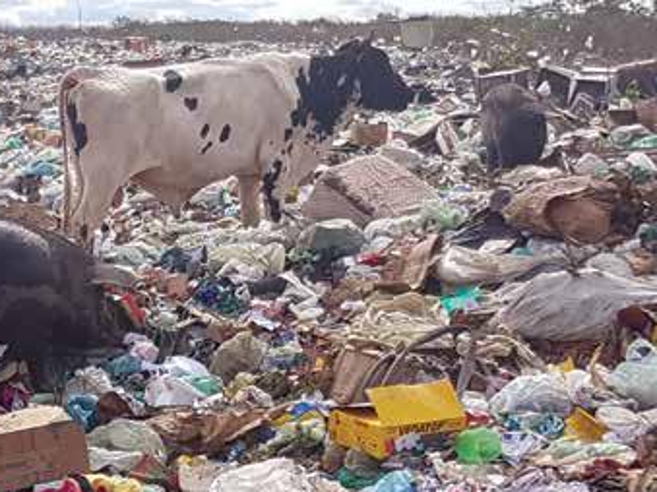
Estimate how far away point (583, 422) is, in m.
4.477
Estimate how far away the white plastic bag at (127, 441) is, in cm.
483.6
